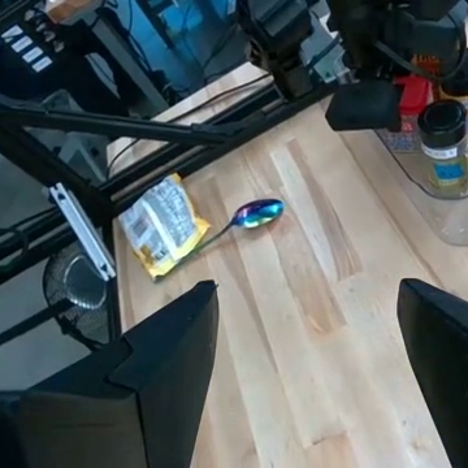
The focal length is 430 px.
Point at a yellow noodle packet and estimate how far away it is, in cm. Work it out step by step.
Position in the image: (165, 229)
Opposite edges: (133, 248), (193, 206)
Apparent size = √((193 - 133)² + (248 - 206)²) = 73 px
Actual size ≈ 9.9 cm
Depth = focal length × actual size / apparent size = 430 × 9.9 / 73 = 58.3 cm
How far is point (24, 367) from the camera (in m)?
1.745
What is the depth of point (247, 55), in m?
0.586
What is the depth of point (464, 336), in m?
0.083
